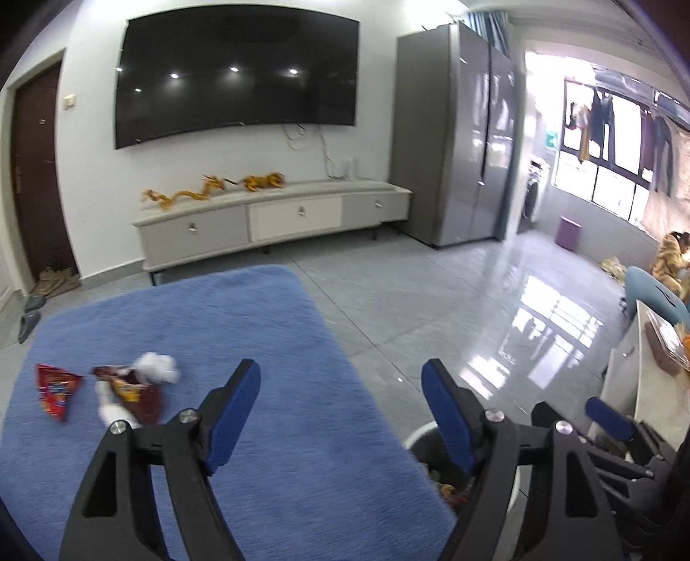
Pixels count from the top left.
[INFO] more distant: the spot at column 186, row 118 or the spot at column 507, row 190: spot at column 507, row 190
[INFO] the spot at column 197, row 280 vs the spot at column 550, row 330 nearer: spot at column 197, row 280
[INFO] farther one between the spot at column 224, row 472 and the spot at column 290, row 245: spot at column 290, row 245
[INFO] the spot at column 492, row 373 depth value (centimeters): 88.9
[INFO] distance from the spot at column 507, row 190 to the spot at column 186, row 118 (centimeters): 259.6
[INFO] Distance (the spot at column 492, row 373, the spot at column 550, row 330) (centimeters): 62.6
